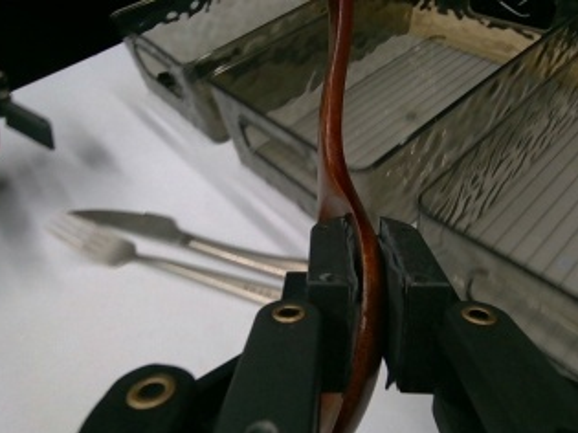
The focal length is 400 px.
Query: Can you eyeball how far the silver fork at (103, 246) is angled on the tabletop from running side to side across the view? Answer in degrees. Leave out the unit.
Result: 28
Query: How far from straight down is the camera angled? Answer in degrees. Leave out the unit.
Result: 42
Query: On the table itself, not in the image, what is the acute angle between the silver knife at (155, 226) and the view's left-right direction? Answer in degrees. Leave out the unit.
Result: 26
